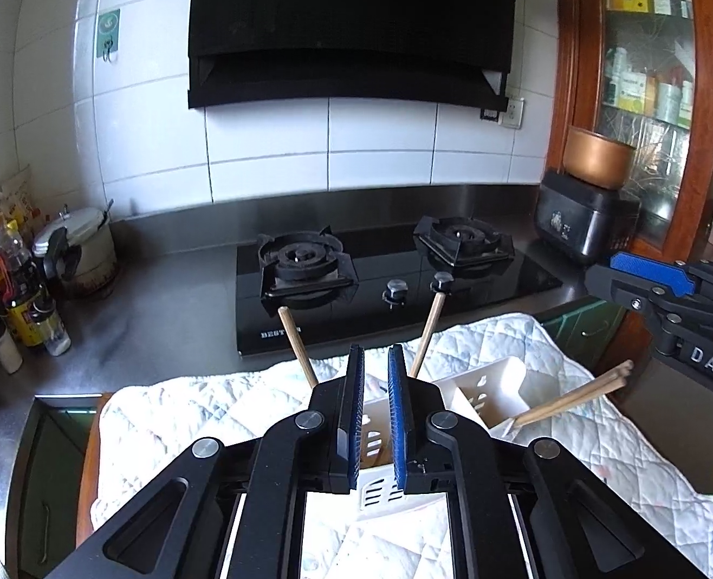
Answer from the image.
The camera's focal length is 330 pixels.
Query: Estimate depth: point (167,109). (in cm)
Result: 66.0 cm
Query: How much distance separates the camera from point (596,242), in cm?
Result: 72.7 cm
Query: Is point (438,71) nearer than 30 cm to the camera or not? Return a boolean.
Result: false
